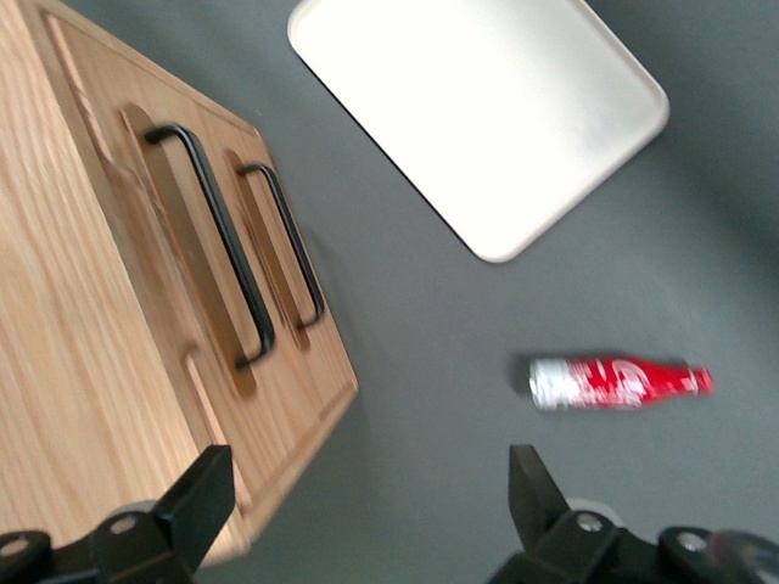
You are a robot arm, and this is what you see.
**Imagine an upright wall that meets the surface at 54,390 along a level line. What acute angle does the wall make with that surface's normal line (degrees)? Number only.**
2

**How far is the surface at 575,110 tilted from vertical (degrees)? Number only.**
90

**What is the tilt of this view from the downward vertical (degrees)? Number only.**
10

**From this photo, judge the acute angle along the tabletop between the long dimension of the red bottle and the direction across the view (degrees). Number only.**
3

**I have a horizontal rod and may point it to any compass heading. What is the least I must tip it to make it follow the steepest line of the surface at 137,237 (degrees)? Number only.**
86

